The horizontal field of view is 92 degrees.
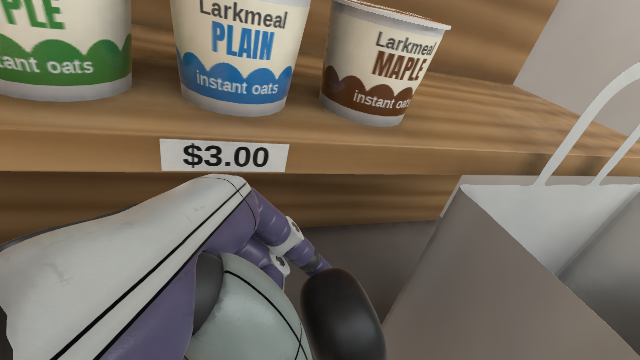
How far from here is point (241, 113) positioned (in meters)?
0.197

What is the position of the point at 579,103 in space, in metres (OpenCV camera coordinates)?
(0.565, -0.167, 0.674)

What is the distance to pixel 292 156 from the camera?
19.3 cm

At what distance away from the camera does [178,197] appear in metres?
0.092

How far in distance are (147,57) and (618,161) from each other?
0.429m

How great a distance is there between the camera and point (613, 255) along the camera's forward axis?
358 mm

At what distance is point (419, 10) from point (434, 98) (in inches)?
6.18

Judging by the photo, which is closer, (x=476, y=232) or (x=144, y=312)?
(x=144, y=312)

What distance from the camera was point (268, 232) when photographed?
5.74 inches

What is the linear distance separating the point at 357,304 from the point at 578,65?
73.1cm

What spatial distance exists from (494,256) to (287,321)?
0.177 m

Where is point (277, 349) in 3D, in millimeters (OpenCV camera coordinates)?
(-11, 43, 79)

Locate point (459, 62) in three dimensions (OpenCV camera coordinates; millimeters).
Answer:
(219, -184, 485)

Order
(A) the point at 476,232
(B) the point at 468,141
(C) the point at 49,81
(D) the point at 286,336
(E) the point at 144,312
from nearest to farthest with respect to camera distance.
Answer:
(E) the point at 144,312 → (D) the point at 286,336 → (C) the point at 49,81 → (A) the point at 476,232 → (B) the point at 468,141

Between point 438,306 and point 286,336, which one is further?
point 438,306

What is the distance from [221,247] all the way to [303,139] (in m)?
0.110

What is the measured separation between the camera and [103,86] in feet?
0.578

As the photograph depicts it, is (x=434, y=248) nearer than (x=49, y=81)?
No

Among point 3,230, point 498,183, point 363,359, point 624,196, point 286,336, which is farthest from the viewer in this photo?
point 498,183

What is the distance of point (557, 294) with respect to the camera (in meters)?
0.171

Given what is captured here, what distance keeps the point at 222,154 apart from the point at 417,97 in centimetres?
23.5

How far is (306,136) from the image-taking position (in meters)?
0.195

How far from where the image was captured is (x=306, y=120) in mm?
216
